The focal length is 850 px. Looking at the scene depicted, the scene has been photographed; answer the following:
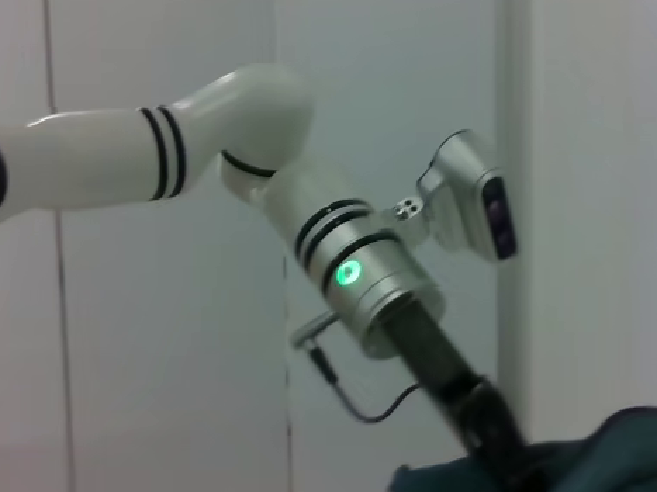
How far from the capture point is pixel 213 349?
147.1cm

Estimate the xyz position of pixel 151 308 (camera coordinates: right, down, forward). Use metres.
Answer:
(-0.300, 0.107, 1.471)

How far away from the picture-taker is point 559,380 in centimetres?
124.1

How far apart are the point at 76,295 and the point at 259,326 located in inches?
12.07

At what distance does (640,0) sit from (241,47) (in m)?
0.72

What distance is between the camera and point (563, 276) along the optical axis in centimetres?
121.7

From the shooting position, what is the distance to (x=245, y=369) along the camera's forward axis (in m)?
1.47

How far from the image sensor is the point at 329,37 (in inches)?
57.24

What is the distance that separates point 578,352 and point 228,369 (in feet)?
1.99

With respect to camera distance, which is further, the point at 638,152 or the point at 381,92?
the point at 381,92

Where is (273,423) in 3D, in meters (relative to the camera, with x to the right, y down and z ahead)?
(-0.094, 0.307, 1.471)

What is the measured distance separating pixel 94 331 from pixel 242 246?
11.09 inches

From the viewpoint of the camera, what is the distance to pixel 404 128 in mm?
1449

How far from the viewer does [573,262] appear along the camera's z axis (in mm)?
1175

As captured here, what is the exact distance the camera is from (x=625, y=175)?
3.269 feet

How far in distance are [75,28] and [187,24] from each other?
0.19 metres

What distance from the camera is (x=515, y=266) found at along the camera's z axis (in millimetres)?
1440

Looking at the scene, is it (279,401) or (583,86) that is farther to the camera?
(279,401)

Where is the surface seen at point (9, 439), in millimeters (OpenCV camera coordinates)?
(-516, 315, 1423)

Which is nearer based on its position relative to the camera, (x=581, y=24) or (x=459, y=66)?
(x=581, y=24)

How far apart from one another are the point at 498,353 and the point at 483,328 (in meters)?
0.05
